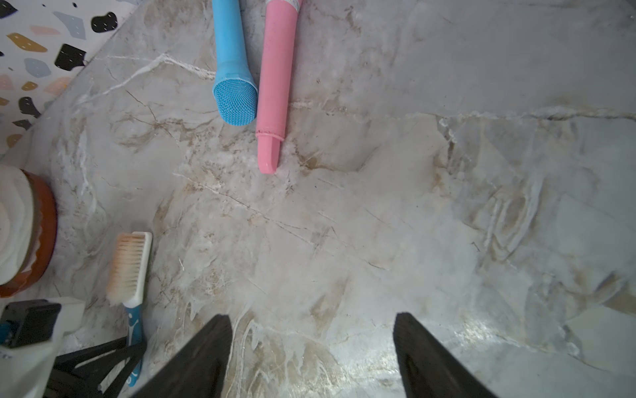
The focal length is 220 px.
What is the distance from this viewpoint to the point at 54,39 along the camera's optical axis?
39.0 cm

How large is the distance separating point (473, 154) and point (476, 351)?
15.5 centimetres

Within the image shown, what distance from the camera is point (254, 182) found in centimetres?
26.8

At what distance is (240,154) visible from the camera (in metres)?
0.277

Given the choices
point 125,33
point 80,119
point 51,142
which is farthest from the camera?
point 51,142

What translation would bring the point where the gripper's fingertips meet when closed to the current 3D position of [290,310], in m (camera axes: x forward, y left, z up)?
(0.146, 0.025, -0.064)

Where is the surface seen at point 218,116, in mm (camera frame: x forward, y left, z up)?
(293, 125, 99)

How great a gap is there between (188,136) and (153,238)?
0.143 meters

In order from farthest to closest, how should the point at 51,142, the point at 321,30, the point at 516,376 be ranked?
the point at 51,142, the point at 321,30, the point at 516,376

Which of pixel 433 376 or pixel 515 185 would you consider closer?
pixel 433 376

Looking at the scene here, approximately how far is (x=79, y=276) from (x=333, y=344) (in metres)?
0.427

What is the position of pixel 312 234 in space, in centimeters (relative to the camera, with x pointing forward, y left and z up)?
(23.9, 0.1, -3.7)

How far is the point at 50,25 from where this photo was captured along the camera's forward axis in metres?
0.372

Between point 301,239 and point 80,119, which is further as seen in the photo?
point 80,119

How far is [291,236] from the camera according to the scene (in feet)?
0.811

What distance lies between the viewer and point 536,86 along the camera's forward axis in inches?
7.26

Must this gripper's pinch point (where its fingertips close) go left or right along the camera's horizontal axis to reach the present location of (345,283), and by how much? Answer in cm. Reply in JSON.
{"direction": "right", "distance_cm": 3.2}

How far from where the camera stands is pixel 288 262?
24.6 cm

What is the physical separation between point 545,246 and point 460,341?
0.322 ft

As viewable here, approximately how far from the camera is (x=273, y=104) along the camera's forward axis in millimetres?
233

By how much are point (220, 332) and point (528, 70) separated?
282 millimetres

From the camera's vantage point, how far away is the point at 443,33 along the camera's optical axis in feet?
0.692

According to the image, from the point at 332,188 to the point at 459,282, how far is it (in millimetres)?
138

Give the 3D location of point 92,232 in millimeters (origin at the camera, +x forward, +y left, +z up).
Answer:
(362, 359, -53)

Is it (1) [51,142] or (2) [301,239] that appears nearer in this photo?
(2) [301,239]

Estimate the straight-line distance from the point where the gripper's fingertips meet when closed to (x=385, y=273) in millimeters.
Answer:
137

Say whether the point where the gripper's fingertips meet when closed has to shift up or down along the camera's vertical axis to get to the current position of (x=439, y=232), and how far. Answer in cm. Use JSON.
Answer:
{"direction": "up", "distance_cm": 2.1}
